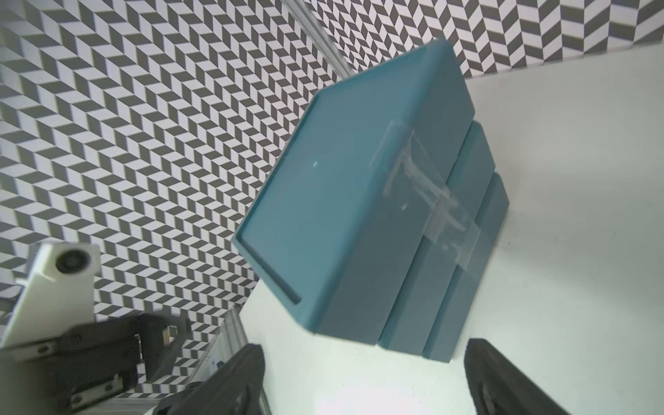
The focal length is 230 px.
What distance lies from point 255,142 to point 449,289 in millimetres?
595

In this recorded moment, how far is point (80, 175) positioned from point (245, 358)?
0.637 meters

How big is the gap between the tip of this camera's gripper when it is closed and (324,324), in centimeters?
4.4

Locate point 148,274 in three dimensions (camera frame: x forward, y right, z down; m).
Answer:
(0.575, -0.466, 0.145)

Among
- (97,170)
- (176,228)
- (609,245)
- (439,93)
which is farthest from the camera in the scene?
(176,228)

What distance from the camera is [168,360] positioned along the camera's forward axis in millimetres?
220

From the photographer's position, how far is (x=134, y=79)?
1.601 feet

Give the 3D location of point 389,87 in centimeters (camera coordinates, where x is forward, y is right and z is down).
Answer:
(18.1, 4.1, -9.0)

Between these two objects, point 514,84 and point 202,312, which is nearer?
point 514,84

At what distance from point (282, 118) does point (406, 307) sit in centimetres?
63.4

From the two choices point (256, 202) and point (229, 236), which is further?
point (229, 236)

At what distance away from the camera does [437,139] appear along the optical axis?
0.175 m

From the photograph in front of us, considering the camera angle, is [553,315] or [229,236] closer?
[553,315]

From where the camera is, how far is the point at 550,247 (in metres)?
0.251

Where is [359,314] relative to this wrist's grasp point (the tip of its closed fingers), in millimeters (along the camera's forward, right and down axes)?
(58, 10, 12)

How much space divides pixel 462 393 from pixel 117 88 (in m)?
0.752

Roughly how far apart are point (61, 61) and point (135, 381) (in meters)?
0.551

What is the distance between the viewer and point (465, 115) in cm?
19.3

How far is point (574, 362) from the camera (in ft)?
0.671

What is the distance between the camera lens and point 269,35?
0.616m

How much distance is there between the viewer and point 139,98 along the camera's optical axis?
498 millimetres

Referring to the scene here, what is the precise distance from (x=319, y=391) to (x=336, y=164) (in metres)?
0.345

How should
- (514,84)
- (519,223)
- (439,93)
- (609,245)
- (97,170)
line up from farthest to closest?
(97,170), (514,84), (519,223), (609,245), (439,93)

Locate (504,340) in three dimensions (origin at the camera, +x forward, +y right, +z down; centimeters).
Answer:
(24.0, 17.4, 12.4)

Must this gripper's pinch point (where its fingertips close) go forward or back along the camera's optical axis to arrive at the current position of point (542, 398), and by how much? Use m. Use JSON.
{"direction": "back", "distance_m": 0.032}

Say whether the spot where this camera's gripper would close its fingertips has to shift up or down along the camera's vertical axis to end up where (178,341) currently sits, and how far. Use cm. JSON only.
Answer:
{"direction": "down", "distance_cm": 6.5}

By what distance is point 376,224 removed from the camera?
5.86 inches
